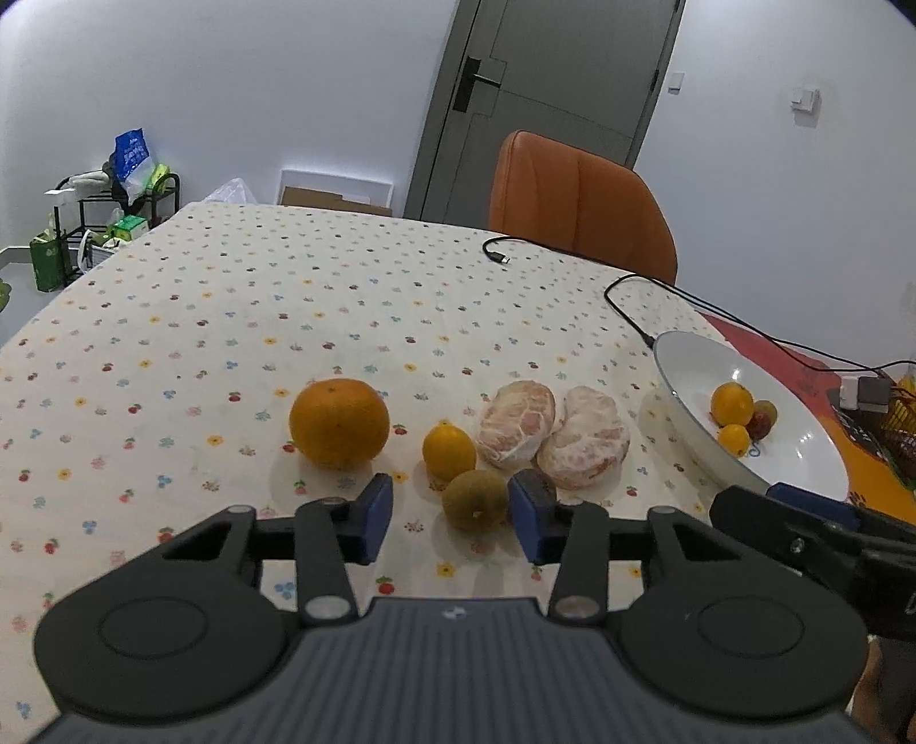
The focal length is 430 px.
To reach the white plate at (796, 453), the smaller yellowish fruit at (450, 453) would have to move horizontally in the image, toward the right.
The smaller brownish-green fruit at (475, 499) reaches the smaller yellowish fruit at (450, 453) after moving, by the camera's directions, 1.0 centimeters left, 1.6 centimeters up and 2.2 centimeters forward.
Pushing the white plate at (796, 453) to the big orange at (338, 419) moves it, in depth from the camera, closer
